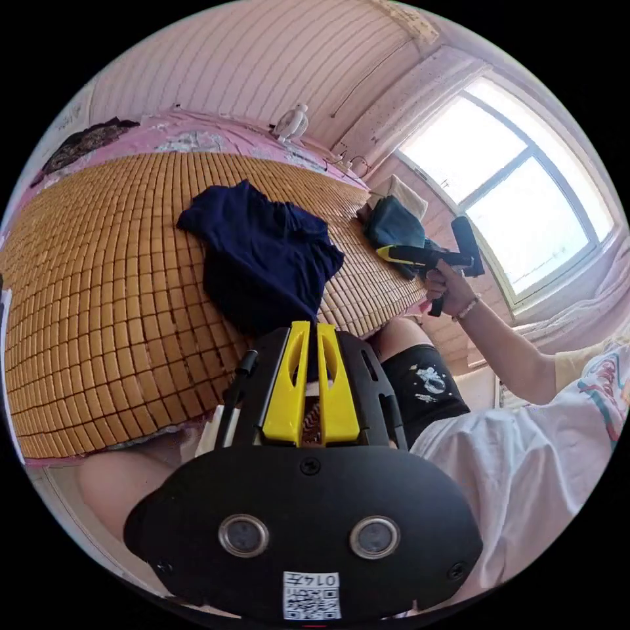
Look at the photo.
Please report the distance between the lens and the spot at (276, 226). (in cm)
40 centimetres
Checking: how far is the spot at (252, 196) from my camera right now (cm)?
38 centimetres
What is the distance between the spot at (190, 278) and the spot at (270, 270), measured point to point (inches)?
6 inches
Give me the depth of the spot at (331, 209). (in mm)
640 millimetres
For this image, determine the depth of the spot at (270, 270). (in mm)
340 millimetres
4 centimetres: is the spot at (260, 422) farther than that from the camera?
yes
